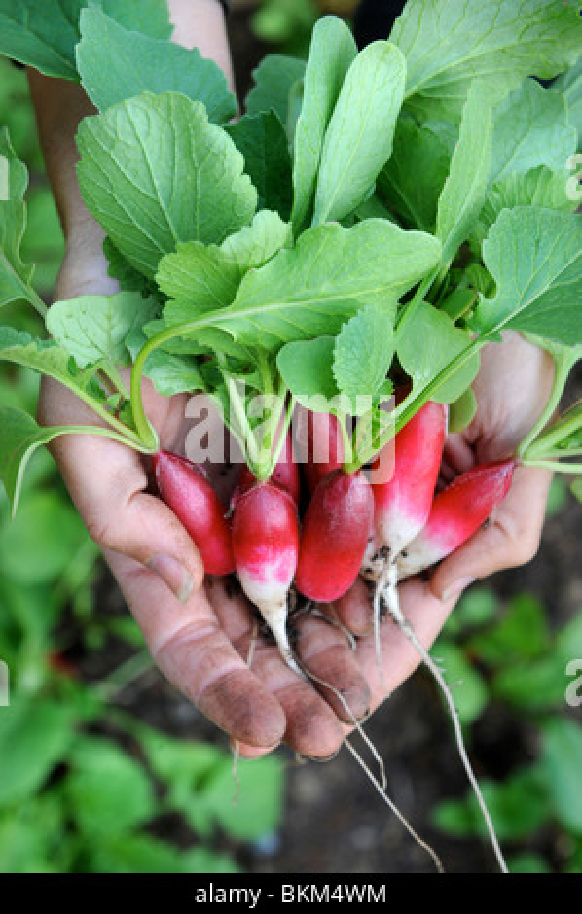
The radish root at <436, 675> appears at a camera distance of 43 centimeters.
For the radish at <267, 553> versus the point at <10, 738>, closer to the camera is the radish at <267, 553>.
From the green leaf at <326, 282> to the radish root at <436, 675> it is 15 centimeters.
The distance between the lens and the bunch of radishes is 40 centimeters.
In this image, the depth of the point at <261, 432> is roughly 41 centimeters.
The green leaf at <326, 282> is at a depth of 36 centimeters.
